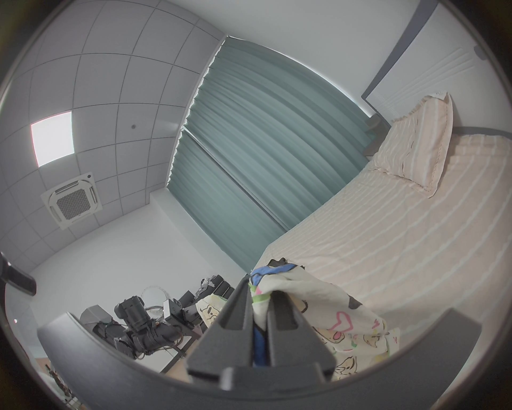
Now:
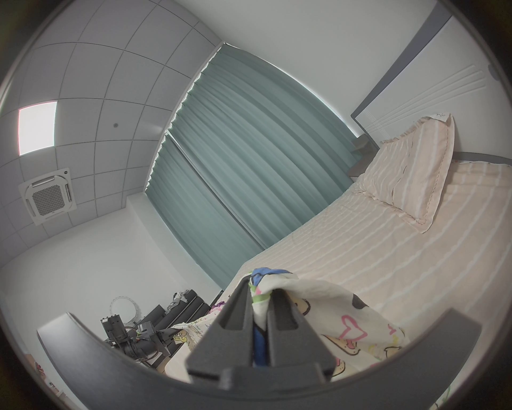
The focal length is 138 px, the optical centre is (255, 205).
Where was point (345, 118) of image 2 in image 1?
[357, 99]
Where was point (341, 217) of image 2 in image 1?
[358, 193]
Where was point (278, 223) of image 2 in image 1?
[299, 205]
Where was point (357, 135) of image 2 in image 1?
[369, 115]
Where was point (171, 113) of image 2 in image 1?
[185, 109]
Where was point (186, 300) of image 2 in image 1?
[213, 285]
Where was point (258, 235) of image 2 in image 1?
[280, 218]
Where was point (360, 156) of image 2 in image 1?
[374, 135]
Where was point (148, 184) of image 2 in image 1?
[169, 179]
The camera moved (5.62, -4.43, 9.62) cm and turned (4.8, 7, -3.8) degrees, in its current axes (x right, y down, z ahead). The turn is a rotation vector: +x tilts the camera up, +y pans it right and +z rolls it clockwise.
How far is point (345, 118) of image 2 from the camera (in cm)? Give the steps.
Match in image 1: (357, 99)
Lens distortion: too large to triangulate
Depth: about 106.6 cm
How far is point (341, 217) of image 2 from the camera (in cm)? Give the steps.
Match in image 1: (358, 193)
Lens distortion: too large to triangulate
Depth: about 81.0 cm
